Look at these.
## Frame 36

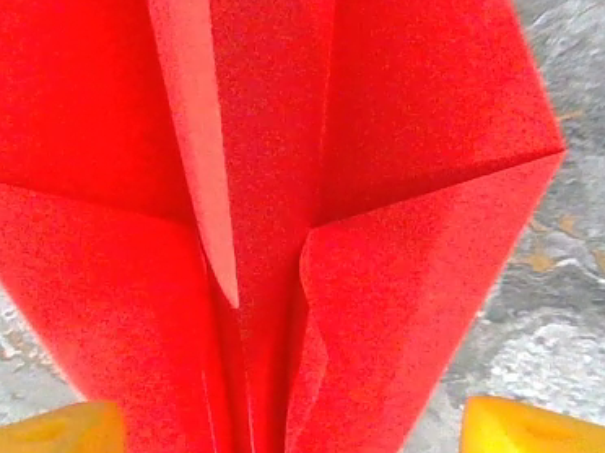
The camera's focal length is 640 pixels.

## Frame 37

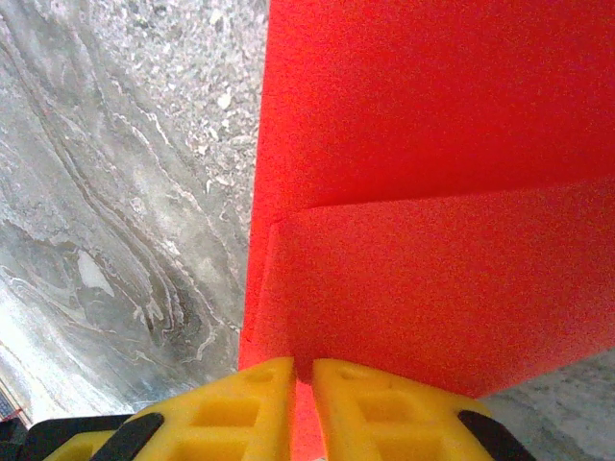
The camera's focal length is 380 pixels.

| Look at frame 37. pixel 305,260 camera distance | 7.8 centimetres |
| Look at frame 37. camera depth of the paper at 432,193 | 6.1 centimetres |
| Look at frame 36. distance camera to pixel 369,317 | 12.6 centimetres |
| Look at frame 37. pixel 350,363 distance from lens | 8.3 centimetres |
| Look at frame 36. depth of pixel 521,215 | 12.4 centimetres |
